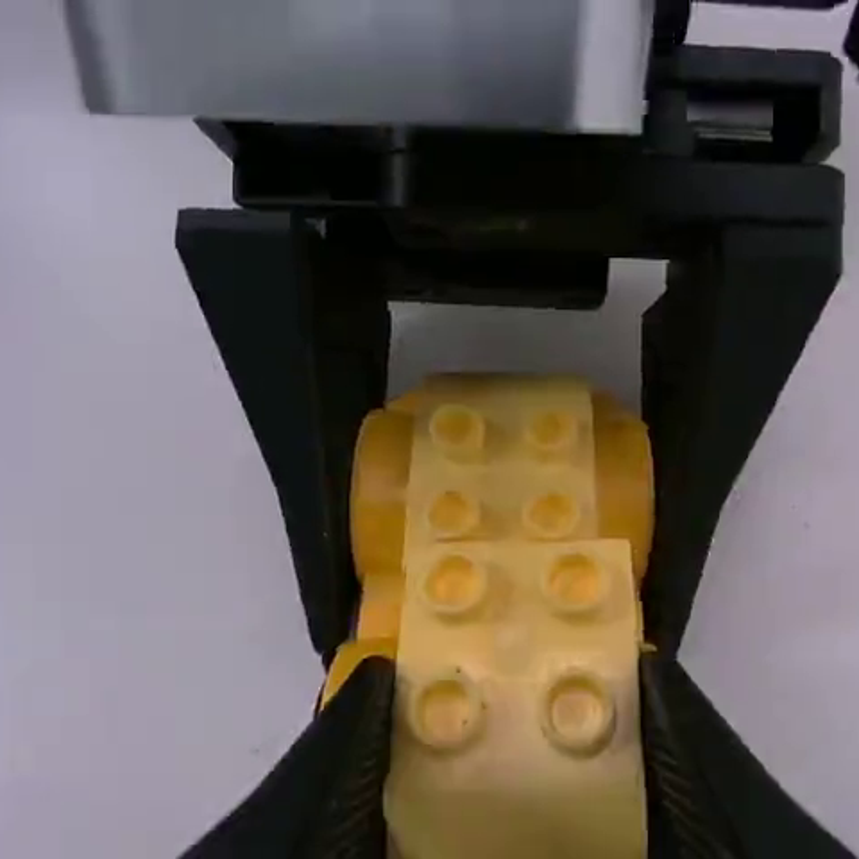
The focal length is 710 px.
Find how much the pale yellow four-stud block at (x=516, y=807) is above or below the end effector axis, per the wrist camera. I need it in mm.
down 3
